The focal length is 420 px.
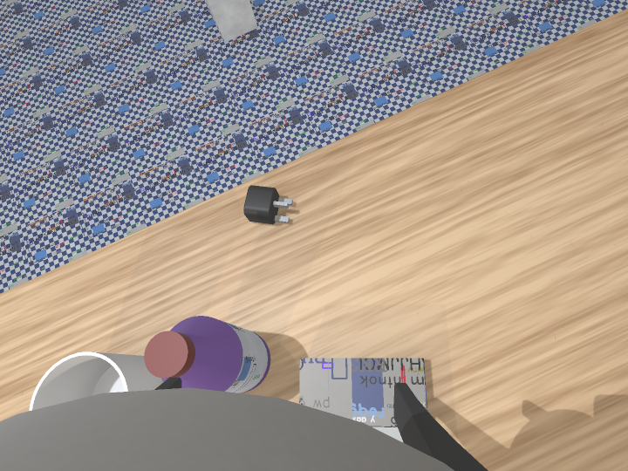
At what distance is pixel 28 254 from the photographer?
1524 millimetres

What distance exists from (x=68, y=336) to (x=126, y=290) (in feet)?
0.265

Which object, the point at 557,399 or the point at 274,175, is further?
the point at 274,175

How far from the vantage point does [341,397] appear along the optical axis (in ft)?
1.310

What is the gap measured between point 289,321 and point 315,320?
0.028 meters

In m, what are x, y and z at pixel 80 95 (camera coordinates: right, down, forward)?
(-0.960, -0.576, 1.724)

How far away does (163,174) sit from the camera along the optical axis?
1.564 meters

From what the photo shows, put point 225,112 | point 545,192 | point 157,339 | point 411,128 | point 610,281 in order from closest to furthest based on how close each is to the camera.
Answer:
point 157,339 < point 610,281 < point 545,192 < point 411,128 < point 225,112

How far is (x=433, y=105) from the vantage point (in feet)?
1.688

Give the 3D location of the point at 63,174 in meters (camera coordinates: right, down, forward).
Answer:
(-0.966, -0.237, 1.615)

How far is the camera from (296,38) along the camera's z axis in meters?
1.689

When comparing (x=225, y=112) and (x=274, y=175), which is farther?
(x=225, y=112)

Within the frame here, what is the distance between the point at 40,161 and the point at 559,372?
185.1cm

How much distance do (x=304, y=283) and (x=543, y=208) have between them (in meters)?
0.275

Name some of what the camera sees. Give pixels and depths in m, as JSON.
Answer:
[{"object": "book", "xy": [361, 387], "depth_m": 0.400}, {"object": "bottle", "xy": [209, 355], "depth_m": 0.302}, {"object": "plug", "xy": [264, 205], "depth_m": 0.459}]

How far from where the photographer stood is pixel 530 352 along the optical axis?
41.7 cm

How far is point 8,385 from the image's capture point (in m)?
0.466

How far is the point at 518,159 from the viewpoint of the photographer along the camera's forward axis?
1.577ft
